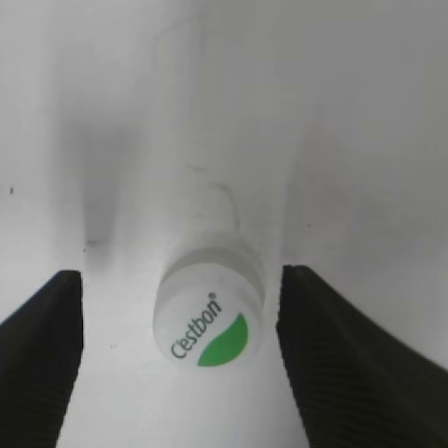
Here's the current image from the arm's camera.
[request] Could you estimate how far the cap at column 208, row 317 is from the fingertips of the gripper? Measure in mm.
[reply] Roughly 8 mm.
